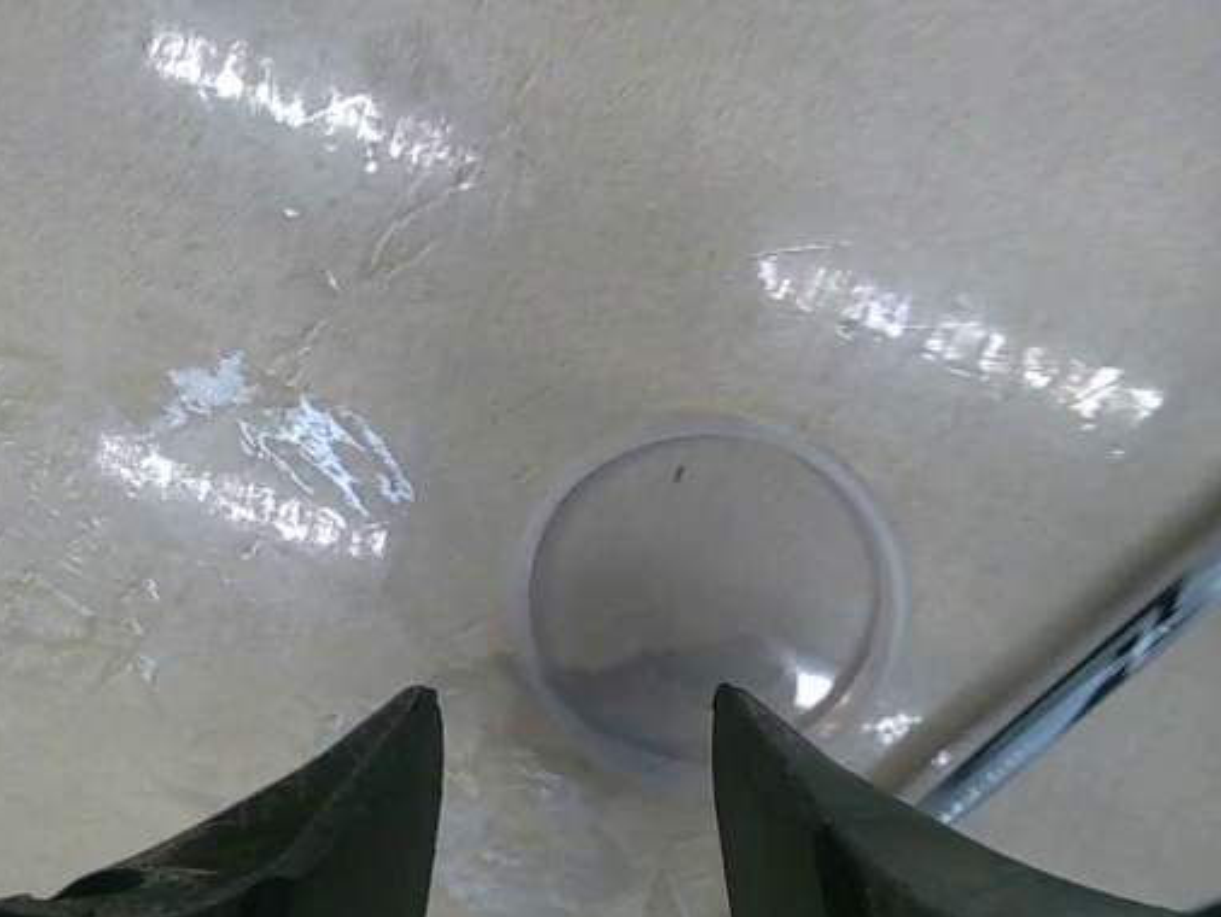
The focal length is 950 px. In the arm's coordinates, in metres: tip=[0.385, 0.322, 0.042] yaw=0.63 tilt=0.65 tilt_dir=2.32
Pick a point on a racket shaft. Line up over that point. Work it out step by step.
Racket shaft: pixel (1147, 640)
Spot straight below the gripper: (587, 663)
Error right in the picture ≈ 0.091 m
Error up in the picture ≈ 0.010 m
Picture right, in the arm's axes = (cos(yaw), sin(yaw)) = (cos(0.63), sin(0.63)) = (0.808, 0.589)
Picture up, in the arm's axes = (-sin(yaw), cos(yaw)) = (-0.589, 0.808)
Move = error right × picture right + error up × picture up = 0.091 × (0.808, 0.589) + 0.010 × (-0.589, 0.808) = (0.068, 0.062) m
New position = tip + move = (0.385, 0.322) + (0.068, 0.062) = (0.453, 0.384) m
Distance to move = √(0.068² + 0.062²) = 0.092 m
Lined up before the move (within 0.02 m)? 0.092 ≥ 0.02, so no
